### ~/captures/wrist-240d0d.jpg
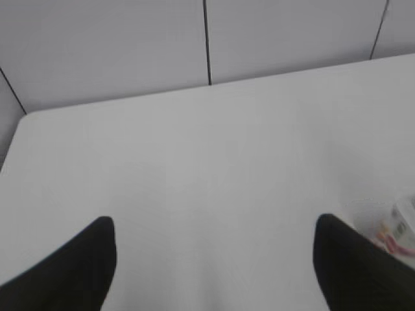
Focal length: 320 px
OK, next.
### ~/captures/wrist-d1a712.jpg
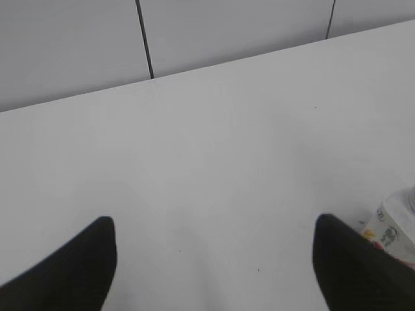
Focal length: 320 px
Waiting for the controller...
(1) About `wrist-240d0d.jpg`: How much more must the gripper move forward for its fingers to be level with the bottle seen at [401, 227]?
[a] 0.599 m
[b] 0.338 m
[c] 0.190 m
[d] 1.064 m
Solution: c
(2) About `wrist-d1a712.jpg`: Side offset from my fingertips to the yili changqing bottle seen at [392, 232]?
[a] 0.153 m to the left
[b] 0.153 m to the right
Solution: b
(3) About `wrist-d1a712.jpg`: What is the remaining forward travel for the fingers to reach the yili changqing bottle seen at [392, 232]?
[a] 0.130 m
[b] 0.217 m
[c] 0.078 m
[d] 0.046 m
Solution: a
